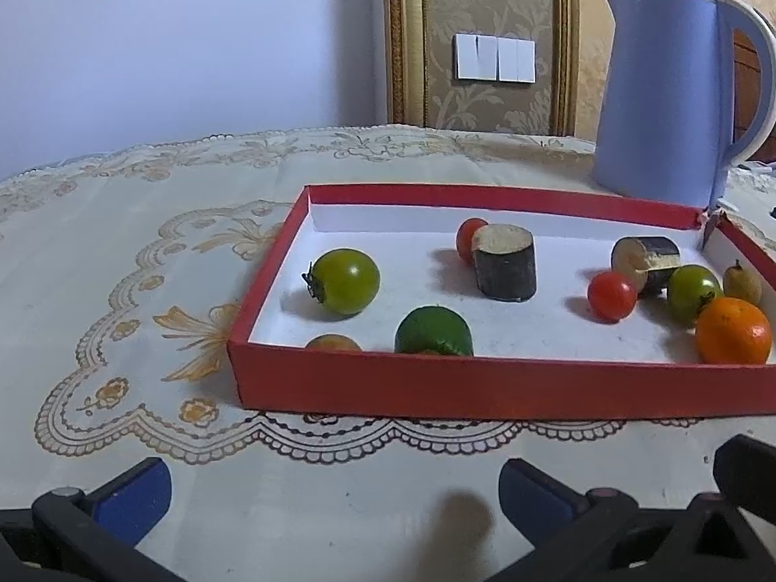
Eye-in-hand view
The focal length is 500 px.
the small red tomato at <610, 297> ↔ the tray at <569, 369> distance	9 cm
real distance the orange at <733, 333> to the green tomato at <343, 278>	20 cm
the green tomato at <343, 278> aperture needed	3 cm
